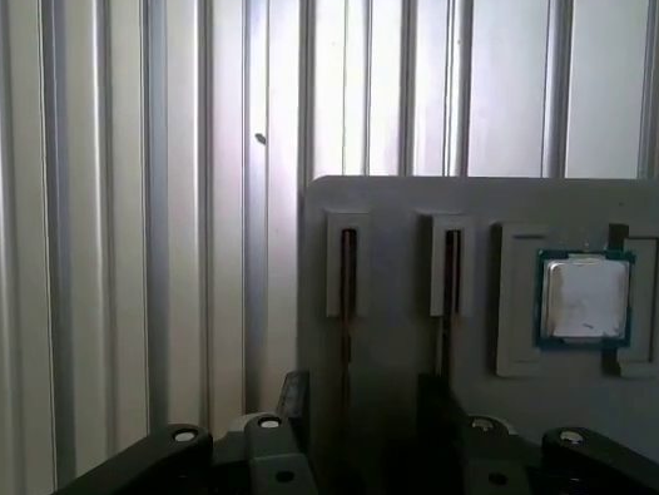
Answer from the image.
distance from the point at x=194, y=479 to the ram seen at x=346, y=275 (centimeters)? Roughly 9.1 centimeters.
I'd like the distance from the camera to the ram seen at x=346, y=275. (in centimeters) Close to 17.7 centimeters.
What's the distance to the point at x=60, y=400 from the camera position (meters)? Its depth is about 0.205 meters.
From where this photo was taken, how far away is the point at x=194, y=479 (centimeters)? Around 10.1 centimeters.
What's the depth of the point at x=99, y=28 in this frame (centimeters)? I'd estimate 19.4 centimeters.
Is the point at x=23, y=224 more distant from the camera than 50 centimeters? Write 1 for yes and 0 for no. 0
